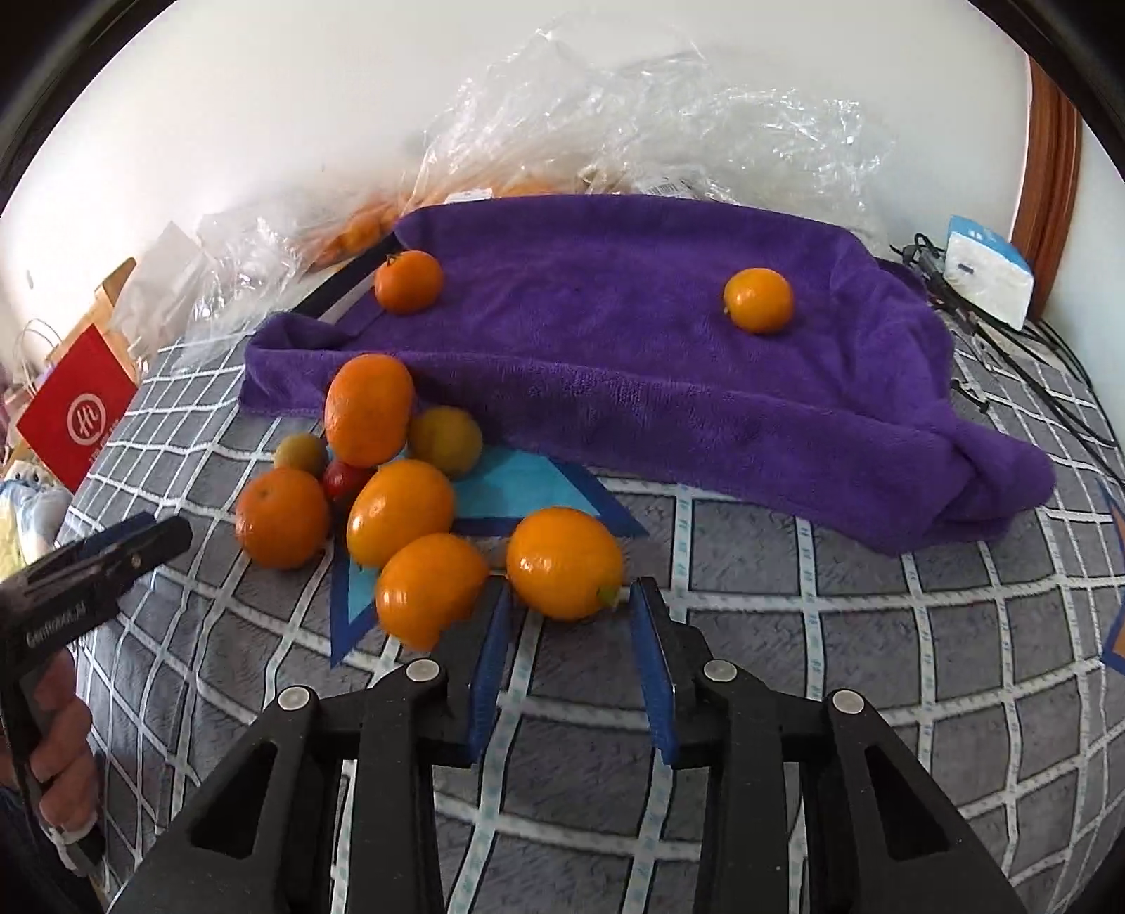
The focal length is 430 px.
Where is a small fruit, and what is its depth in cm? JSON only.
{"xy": [564, 560], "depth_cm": 10.7}
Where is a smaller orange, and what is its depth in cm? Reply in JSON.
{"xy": [756, 297], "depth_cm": 17.5}
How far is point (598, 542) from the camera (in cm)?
11.3
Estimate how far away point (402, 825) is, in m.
0.038
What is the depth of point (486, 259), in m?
0.273
